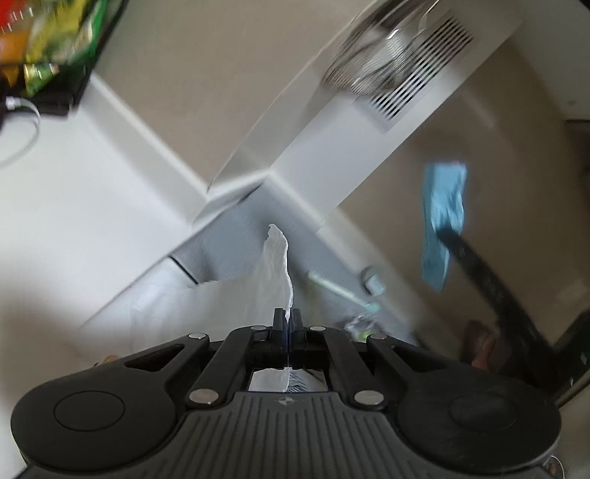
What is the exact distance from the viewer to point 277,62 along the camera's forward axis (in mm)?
266

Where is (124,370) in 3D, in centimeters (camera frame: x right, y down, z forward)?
(-4.7, 3.6, 6.1)

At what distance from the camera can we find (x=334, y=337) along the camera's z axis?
98 millimetres

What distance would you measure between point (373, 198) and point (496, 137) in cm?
36.4

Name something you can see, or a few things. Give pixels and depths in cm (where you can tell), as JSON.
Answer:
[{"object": "white counter", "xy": [68, 199], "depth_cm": 23.9}, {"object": "thin white plastic bag", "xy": [274, 267]}]

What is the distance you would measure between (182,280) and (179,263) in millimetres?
21

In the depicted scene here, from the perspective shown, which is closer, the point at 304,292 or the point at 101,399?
the point at 101,399

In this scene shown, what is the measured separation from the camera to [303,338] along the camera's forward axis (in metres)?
0.109

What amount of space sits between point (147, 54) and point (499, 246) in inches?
33.86

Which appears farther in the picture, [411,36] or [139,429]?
[411,36]

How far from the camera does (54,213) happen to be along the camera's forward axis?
0.215m

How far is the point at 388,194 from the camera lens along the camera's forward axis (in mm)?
646

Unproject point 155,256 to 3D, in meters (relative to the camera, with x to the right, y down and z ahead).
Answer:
(-0.153, 0.018, 0.282)

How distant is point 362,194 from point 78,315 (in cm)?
61.8

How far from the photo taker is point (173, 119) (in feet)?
1.041

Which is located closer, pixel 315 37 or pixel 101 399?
pixel 101 399

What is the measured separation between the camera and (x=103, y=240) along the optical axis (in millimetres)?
246

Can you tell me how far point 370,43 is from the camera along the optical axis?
0.278 metres
